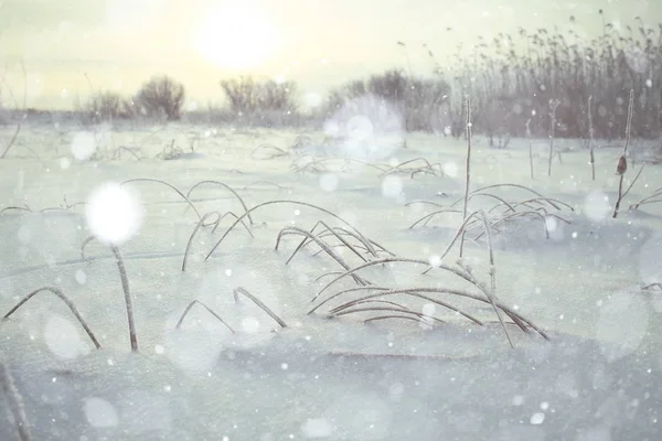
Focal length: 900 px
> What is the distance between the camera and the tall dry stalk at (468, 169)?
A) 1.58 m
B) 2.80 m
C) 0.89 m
B
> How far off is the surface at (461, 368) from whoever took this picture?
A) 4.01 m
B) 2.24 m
B
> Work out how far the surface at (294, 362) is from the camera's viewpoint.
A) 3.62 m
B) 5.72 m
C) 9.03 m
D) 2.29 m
D
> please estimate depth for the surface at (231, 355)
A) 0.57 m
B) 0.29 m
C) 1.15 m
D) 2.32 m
D
